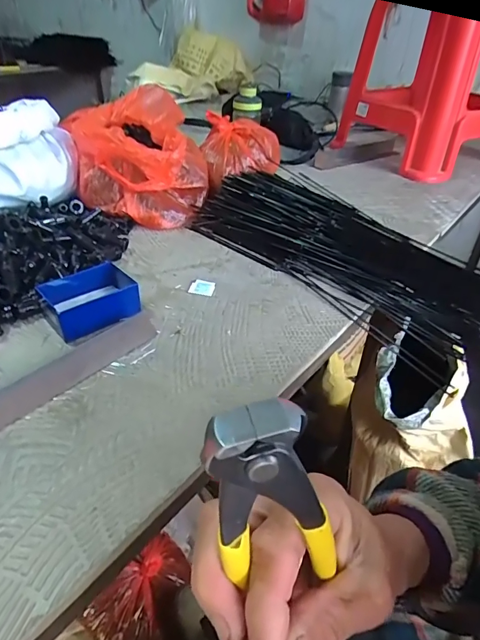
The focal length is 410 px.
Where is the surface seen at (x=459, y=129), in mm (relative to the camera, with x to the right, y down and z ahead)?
(509, -442, 961)

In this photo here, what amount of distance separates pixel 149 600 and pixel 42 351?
0.659m

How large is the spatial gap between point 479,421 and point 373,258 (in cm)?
120.4

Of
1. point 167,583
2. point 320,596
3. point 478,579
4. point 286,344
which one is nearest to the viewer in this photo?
point 320,596

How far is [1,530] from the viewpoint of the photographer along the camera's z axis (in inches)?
12.82

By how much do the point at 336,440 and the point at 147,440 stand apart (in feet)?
3.323

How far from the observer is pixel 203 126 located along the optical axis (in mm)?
1533

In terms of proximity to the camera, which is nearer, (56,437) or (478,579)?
(478,579)

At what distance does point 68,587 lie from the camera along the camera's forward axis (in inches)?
11.57

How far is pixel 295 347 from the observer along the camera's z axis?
52.0 cm

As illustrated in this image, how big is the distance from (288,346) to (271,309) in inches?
3.29

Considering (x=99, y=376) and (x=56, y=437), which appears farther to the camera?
(x=99, y=376)

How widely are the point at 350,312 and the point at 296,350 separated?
0.400 feet

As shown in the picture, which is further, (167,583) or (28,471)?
(167,583)

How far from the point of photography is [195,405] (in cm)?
43.7

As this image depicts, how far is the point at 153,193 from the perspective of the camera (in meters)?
0.795

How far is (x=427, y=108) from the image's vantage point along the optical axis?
0.866 m

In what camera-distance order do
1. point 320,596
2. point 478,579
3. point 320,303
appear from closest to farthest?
point 320,596, point 478,579, point 320,303

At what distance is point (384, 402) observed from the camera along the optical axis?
1.912ft

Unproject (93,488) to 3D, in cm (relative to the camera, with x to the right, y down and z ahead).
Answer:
(-12.7, 14.6, 35.7)

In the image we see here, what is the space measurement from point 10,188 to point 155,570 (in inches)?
32.99

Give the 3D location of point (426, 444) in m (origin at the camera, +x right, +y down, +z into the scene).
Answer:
(0.291, 0.194, 0.647)

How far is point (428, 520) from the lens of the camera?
0.261m
